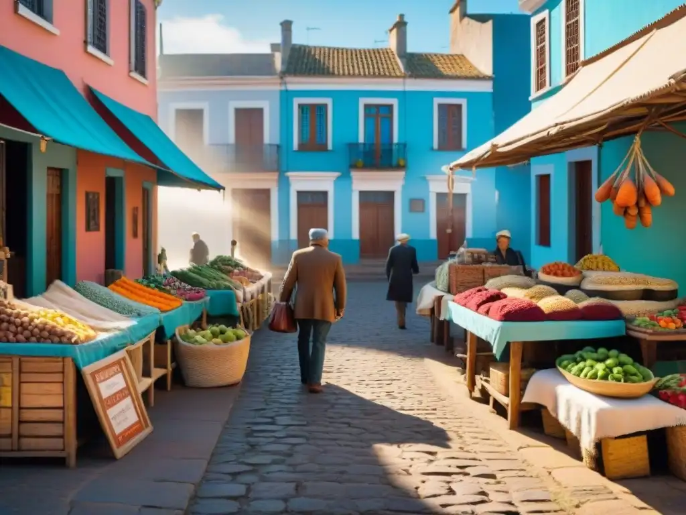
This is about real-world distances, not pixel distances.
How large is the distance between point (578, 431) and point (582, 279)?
123 inches

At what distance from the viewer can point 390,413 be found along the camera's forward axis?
817 centimetres

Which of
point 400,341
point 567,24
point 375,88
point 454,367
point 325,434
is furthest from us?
point 375,88

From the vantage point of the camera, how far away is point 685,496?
18.4ft

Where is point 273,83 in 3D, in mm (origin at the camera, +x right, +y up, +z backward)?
(-2728, 6839, -31594)

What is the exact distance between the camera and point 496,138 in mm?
10758

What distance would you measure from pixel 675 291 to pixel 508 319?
202 cm

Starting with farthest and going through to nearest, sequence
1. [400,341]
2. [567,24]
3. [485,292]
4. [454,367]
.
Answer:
[567,24] > [400,341] > [454,367] > [485,292]

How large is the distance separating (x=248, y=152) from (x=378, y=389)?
23399 mm

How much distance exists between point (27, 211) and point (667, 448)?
7.24 m

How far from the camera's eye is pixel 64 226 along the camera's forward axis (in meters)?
10.7

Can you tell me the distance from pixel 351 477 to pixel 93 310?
341 centimetres

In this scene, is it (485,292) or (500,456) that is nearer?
(500,456)

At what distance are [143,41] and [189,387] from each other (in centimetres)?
824

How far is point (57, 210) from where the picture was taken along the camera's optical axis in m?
10.6

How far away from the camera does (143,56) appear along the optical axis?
1520 centimetres

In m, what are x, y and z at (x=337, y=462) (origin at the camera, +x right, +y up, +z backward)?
(-0.04, -1.62, -6.36)

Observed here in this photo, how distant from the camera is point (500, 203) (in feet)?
106

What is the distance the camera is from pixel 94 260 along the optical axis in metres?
11.9

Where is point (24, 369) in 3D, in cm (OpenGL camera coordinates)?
(-245, -86, -618)

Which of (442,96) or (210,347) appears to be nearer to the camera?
(210,347)

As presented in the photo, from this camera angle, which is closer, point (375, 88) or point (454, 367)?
point (454, 367)

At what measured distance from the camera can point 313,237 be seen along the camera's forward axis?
9.53 m
